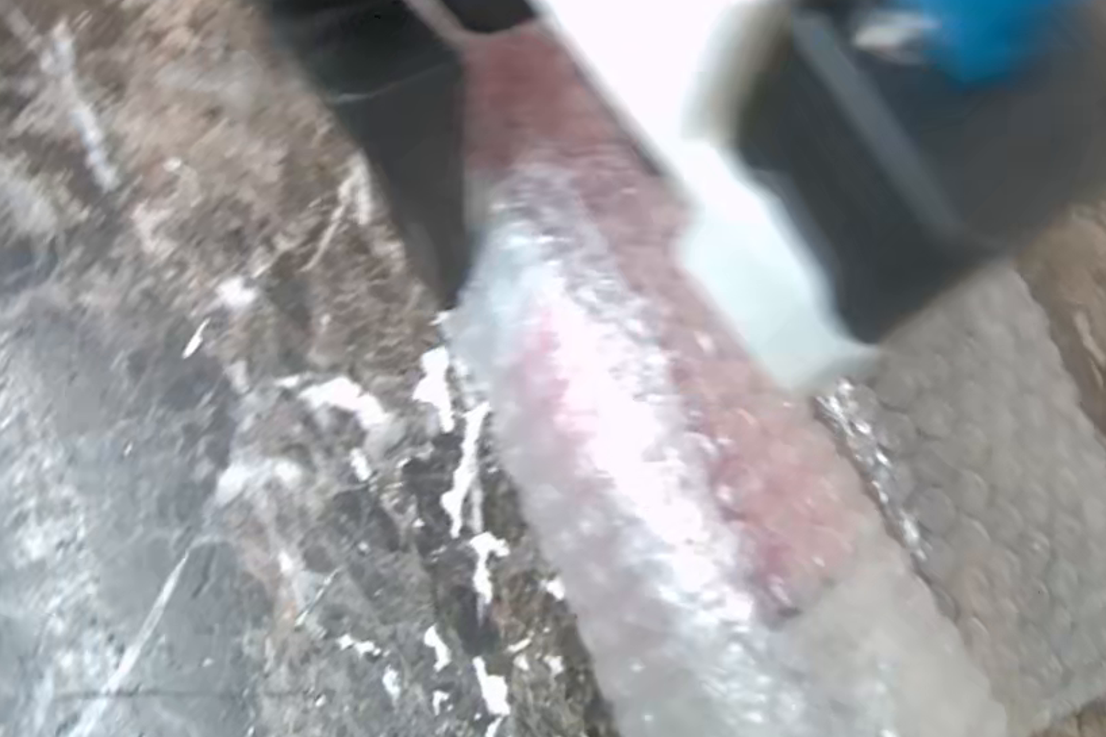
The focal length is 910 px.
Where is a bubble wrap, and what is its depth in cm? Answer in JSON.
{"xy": [791, 684], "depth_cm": 17.0}
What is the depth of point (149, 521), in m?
0.21
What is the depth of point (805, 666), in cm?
17.2
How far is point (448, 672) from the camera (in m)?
0.21
